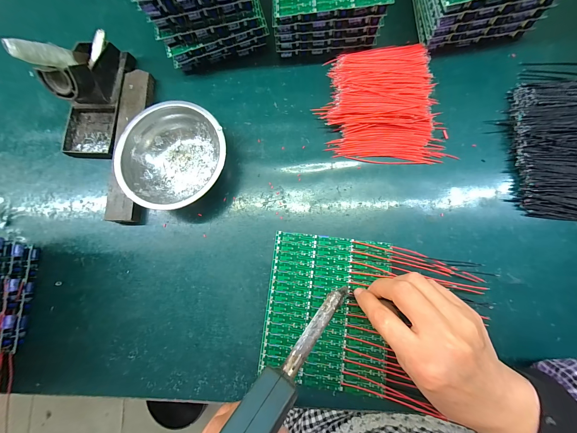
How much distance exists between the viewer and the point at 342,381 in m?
0.242

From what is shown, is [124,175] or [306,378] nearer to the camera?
[306,378]

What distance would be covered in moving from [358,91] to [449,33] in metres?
0.121

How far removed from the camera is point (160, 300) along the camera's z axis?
0.288 m

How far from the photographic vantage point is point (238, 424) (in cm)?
15.3

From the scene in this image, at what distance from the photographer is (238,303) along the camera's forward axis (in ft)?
0.914

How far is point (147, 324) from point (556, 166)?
1.574 ft

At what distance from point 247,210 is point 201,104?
0.160 m

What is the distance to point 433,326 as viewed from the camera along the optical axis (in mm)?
179

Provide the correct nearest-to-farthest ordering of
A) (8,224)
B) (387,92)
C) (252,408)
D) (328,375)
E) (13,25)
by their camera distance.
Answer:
(252,408)
(328,375)
(387,92)
(8,224)
(13,25)

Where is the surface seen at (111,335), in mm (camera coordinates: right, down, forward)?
(-206, 139, 285)

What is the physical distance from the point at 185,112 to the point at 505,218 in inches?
15.13

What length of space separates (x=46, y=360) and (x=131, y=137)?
281mm

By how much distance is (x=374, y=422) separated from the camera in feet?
0.958

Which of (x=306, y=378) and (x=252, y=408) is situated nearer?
(x=252, y=408)

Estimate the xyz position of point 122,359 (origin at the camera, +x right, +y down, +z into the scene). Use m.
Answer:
(-0.190, 0.164, 0.280)

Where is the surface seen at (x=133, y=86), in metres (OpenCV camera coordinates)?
(-0.206, -0.173, 0.323)

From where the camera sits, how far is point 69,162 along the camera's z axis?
0.327 metres

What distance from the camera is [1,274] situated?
27.9 centimetres

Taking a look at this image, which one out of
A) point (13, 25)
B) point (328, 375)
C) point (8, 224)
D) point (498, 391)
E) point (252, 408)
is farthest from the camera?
point (13, 25)

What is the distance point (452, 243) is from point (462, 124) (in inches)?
5.58

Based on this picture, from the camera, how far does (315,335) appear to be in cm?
20.0
